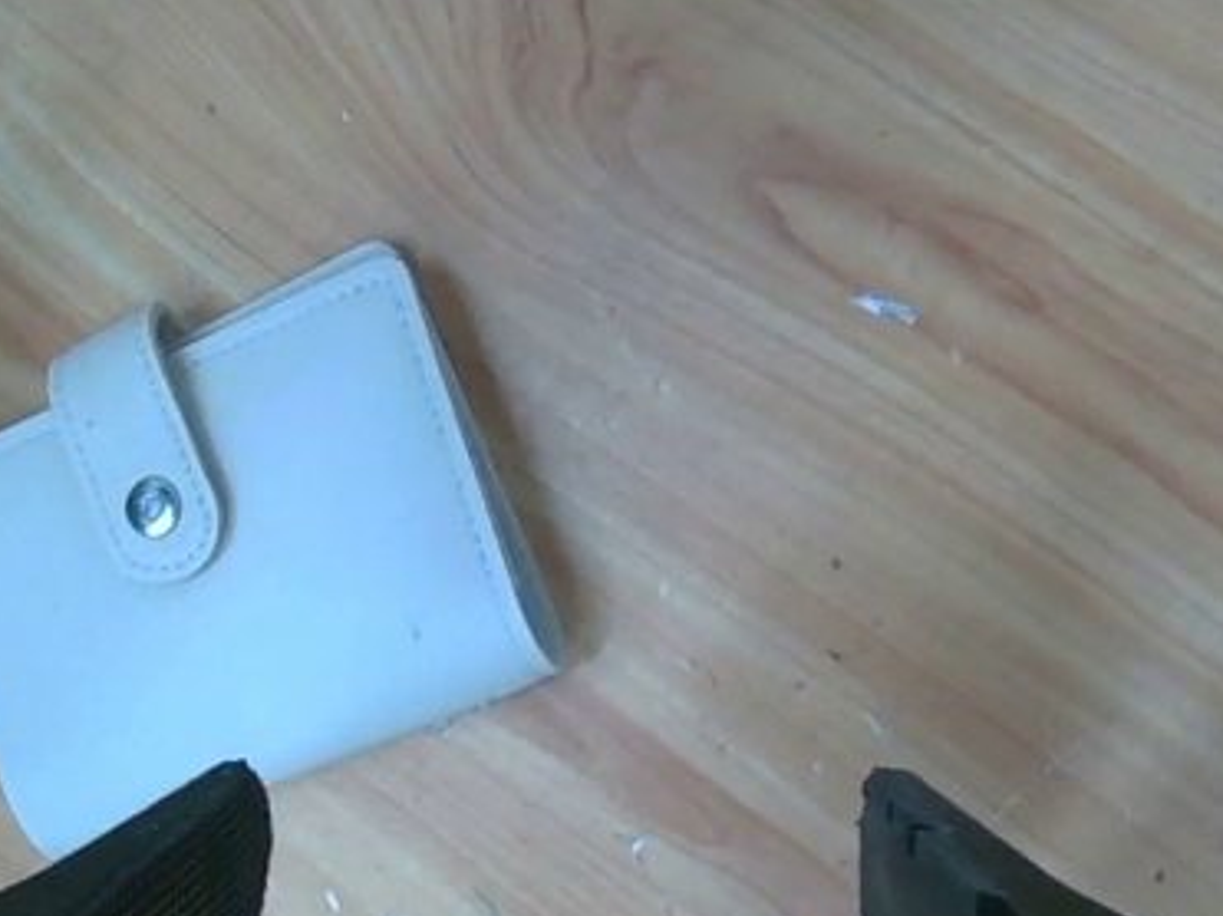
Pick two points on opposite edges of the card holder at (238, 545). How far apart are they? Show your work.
Actual size ~ 8.1 cm
Edges: (137, 314), (304, 772)
Apparent size = sqrt((304 - 137)**2 + (772 - 314)**2) = 487 px
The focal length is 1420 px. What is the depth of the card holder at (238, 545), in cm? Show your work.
Depth = focal length * actual size / apparent size = 1420 * 8.1 / 487 = 23.6 cm
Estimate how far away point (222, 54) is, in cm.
24.3
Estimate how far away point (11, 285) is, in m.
0.260
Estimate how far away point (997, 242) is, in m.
0.216
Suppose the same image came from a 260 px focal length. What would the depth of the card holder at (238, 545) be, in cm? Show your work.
Depth = focal length * actual size / apparent size = 260 * 8.1 / 487 = 4.3 cm
